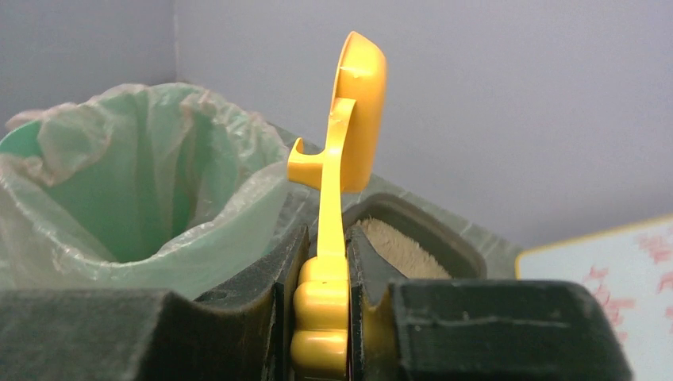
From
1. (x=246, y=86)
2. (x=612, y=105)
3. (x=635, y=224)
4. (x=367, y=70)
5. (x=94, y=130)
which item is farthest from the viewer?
(x=246, y=86)

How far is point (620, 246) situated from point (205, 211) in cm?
63.5

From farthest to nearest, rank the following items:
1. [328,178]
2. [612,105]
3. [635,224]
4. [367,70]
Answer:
[635,224], [612,105], [367,70], [328,178]

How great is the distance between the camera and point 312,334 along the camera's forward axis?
0.085 metres

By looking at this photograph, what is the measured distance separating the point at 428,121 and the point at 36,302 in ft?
2.156

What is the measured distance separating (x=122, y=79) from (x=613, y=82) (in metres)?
0.909

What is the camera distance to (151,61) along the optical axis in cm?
79.5

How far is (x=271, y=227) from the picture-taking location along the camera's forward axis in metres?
0.350

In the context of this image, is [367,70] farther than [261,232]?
No

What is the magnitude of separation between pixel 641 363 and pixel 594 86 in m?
0.373

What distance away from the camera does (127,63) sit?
2.428 ft

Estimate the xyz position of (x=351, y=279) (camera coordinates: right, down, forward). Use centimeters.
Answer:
(0.2, 2.2, 8.6)

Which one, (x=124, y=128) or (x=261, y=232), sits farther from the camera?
(x=124, y=128)

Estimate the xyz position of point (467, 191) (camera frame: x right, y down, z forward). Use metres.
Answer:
(0.251, 0.005, 0.695)

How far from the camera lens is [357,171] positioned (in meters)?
0.196

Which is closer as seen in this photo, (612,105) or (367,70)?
(367,70)

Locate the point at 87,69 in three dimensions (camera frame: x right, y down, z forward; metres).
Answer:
(-0.503, -0.236, 0.671)

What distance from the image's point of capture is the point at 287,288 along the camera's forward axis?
0.079 m

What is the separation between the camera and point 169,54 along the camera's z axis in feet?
2.728

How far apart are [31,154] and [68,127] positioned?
3.9 centimetres

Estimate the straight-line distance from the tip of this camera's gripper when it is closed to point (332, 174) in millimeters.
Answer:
27

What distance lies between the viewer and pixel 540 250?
24.81 inches

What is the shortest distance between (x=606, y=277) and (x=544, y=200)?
6.35 inches

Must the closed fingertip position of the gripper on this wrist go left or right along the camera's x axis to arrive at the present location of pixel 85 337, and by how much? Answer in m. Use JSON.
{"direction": "left", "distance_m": 0.017}

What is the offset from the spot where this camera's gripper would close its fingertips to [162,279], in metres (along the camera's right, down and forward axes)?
(-0.130, 0.049, 0.107)

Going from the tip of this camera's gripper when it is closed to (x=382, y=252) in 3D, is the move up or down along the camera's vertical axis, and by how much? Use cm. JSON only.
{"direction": "down", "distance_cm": 8.8}

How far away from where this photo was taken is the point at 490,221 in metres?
0.706
